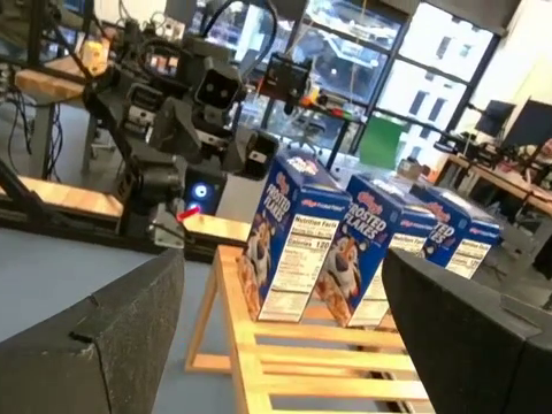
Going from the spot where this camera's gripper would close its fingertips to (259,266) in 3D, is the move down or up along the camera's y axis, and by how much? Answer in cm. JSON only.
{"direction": "down", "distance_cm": 3.1}

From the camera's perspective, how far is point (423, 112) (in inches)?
206.00

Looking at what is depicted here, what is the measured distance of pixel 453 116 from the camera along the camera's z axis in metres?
5.154

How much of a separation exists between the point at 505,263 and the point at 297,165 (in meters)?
3.982

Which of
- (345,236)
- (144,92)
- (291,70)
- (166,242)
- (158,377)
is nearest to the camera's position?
(158,377)

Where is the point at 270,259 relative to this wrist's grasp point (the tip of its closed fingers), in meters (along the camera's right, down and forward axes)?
(-0.009, 0.023, 0.183)

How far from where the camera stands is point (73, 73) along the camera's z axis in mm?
1569

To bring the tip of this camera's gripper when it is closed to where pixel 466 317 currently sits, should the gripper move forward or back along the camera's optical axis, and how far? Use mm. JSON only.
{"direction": "back", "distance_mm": 35}

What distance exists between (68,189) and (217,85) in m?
0.481

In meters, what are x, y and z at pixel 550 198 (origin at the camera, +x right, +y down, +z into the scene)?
(2.194, -0.069, 3.089)

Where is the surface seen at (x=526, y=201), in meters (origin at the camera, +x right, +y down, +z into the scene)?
(1.988, -0.041, 3.065)

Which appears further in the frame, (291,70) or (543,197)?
(291,70)

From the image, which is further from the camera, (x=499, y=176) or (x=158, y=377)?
(x=499, y=176)

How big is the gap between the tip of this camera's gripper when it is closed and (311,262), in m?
0.183

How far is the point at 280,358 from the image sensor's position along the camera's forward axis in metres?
0.280

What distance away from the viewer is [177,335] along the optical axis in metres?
0.489

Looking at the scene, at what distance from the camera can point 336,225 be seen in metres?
0.281

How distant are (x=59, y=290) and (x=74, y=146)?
8.129 feet

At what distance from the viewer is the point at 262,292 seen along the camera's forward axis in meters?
0.298

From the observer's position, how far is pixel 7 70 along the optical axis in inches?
55.55

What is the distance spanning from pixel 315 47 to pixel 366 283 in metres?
4.979

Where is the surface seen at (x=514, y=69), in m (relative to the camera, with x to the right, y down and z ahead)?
(2.922, -1.685, 4.701)

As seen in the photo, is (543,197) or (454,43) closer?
(543,197)

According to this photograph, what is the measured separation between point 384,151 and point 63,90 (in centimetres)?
475.5

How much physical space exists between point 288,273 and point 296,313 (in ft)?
0.145

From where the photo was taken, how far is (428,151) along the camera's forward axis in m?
5.466

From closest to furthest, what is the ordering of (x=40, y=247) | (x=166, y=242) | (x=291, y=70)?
(x=40, y=247), (x=166, y=242), (x=291, y=70)
